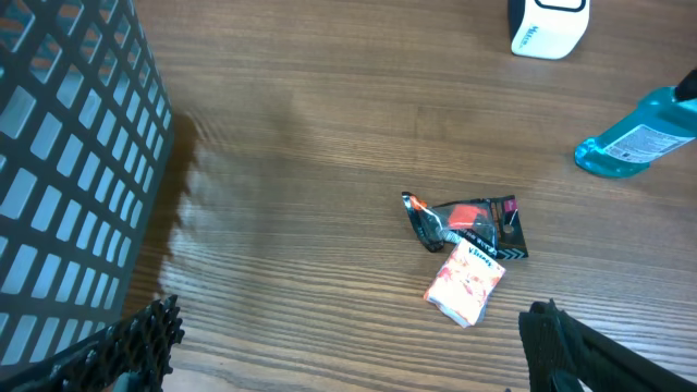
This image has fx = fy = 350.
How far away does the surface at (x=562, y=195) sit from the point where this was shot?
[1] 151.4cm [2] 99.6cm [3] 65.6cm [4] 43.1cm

[4] 43.1cm

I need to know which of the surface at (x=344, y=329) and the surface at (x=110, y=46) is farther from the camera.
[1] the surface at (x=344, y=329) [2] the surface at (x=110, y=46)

[1] the surface at (x=344, y=329)

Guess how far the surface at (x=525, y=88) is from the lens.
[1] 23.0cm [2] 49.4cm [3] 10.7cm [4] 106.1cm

[2] 49.4cm

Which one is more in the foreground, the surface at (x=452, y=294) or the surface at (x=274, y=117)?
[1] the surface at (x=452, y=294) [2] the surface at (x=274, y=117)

[1] the surface at (x=452, y=294)

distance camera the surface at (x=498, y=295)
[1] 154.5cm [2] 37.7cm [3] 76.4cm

[2] 37.7cm

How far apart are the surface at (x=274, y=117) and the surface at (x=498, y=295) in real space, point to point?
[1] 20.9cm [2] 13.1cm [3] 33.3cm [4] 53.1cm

[3] 33.3cm

